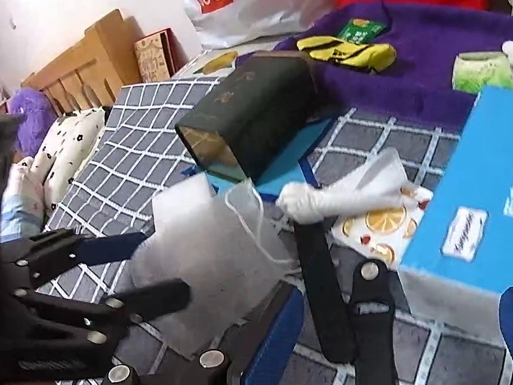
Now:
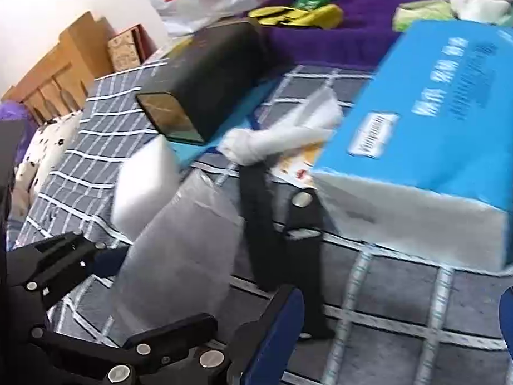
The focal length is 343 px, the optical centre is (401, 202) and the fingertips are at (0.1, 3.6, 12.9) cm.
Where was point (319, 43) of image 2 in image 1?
[376, 89]
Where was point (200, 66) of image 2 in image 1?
[251, 106]
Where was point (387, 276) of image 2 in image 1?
[457, 356]
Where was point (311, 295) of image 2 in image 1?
[383, 370]
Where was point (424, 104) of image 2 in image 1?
out of view
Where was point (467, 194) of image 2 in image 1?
out of view
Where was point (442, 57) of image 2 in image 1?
out of view
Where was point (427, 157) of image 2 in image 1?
out of view
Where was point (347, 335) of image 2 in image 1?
out of view
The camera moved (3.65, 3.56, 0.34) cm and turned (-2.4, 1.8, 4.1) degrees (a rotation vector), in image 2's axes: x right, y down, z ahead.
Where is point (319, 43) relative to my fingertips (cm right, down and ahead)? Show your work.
Match in image 1: (376, 89)
Lens distortion: too large to triangulate
Depth by eye ≈ 27.9 cm
Right of the camera ≈ -7.4 cm
Down from the camera ≈ -14.3 cm
From the fingertips = (right, down, depth) - fingertips = (-7.4, -14.3, 27.9) - (0.1, 3.6, 12.9) = (-7.5, -17.9, 15.0) cm
Between the fingers? no
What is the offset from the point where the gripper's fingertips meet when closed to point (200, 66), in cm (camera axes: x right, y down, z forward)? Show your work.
Match in image 1: (251, 106)
Lens distortion: too large to triangulate
Depth by eye ≈ 23.4 cm
Right of the camera ≈ -16.8 cm
Down from the camera ≈ -11.3 cm
From the fingertips = (right, down, depth) - fingertips = (-16.8, -11.3, 23.4) - (0.1, 3.6, 12.9) = (-16.9, -14.9, 10.5) cm
Between the fingers? no
